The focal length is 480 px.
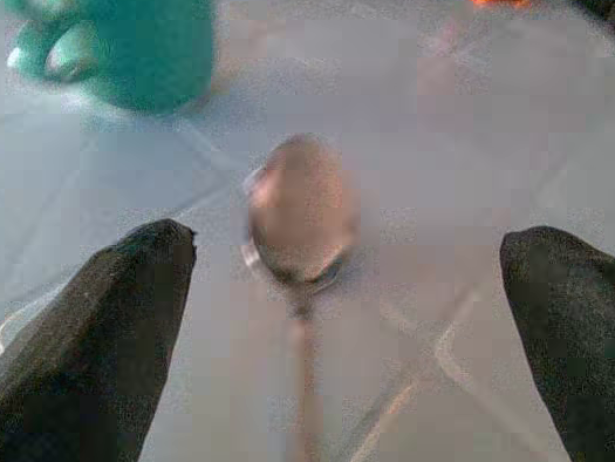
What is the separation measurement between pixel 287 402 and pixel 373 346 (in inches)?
1.38

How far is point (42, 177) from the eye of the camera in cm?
20.5

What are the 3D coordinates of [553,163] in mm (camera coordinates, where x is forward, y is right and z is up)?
(254, 133, 36)

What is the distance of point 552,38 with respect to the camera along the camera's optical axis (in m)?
0.41

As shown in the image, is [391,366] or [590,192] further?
[590,192]

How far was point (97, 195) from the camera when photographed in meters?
0.20

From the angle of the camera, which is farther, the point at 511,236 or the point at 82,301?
the point at 511,236

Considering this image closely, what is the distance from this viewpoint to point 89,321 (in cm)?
6.4

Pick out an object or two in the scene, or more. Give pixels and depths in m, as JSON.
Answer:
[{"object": "metal spoon", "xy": [300, 226], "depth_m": 0.171}]

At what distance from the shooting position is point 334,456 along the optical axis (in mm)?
130

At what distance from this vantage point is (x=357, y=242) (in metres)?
0.19

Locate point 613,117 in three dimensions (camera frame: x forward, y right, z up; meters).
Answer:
(0.302, 0.197, 0.073)

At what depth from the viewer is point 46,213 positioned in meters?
0.19

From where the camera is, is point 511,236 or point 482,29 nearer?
point 511,236

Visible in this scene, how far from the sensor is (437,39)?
0.38 metres

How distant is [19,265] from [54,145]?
0.08m

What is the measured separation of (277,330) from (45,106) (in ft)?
0.62

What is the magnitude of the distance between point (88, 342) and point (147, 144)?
18.4 centimetres
